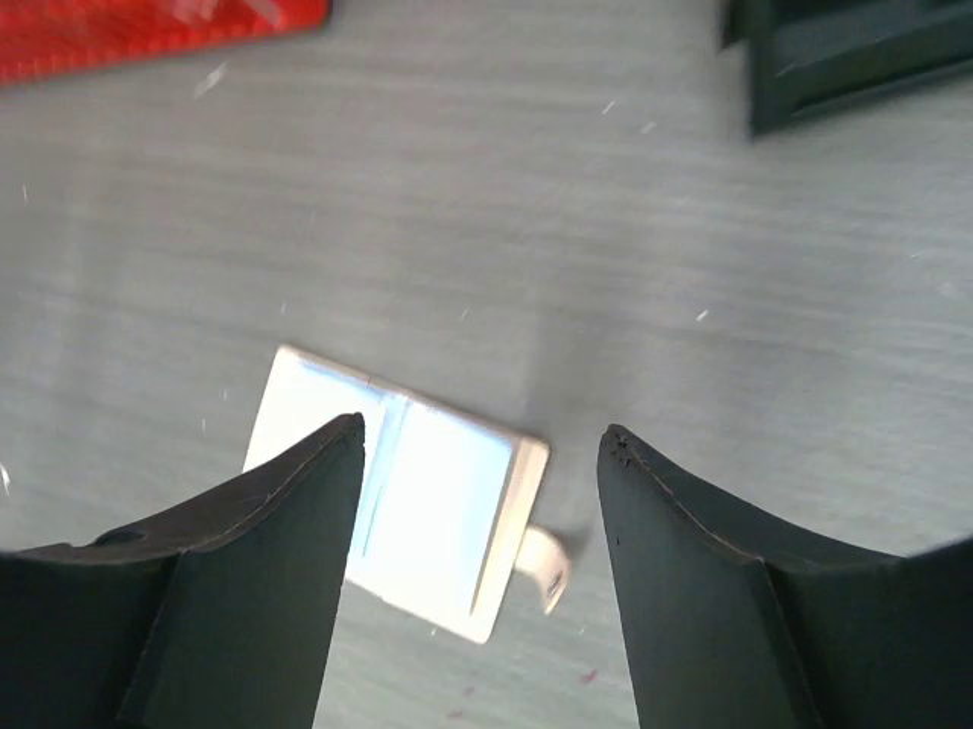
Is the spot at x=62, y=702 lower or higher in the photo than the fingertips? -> lower
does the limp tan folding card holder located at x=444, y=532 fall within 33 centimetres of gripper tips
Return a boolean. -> true
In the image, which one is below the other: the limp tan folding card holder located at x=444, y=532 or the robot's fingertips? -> the limp tan folding card holder located at x=444, y=532
